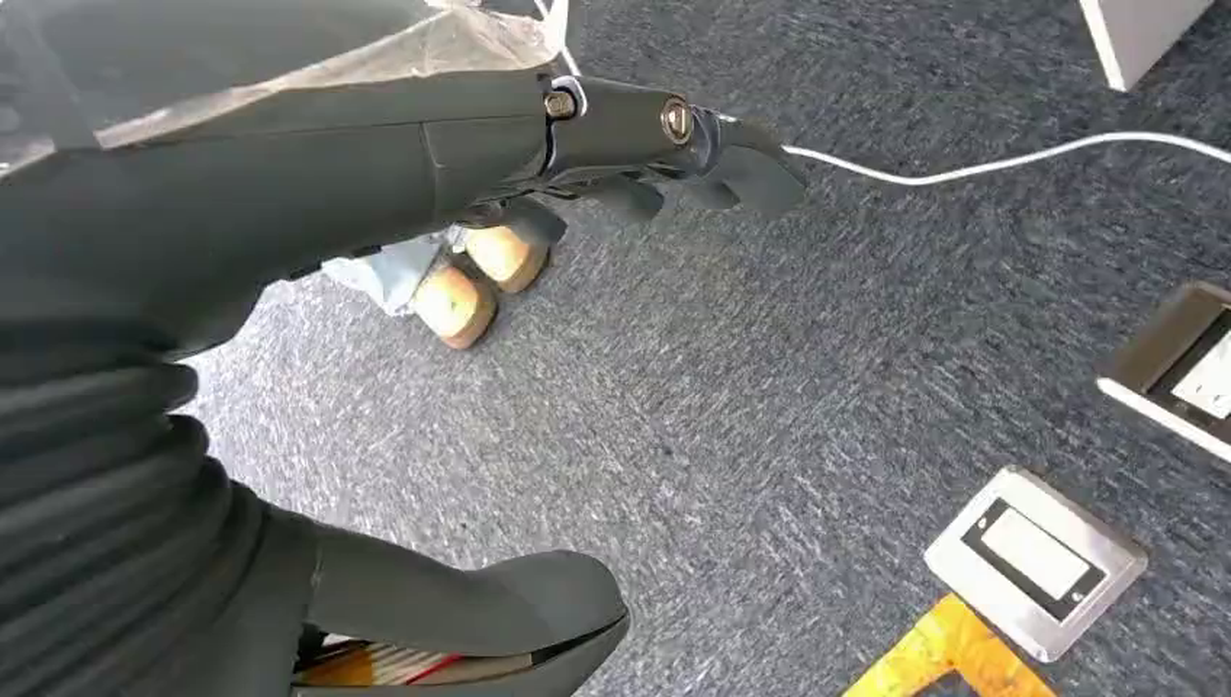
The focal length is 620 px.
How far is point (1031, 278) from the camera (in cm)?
59.5
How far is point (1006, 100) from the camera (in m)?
0.677
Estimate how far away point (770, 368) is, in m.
0.693
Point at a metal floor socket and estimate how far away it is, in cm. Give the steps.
Position in the image: (1037, 565)
Edges: (986, 616), (1080, 509)
Apparent size = √((1080 - 986)² + (616 - 509)²) = 142 px
Real size ≈ 11.7 cm
Depth = focal length · real size / apparent size = 620 · 11.7 / 142 = 51.1 cm
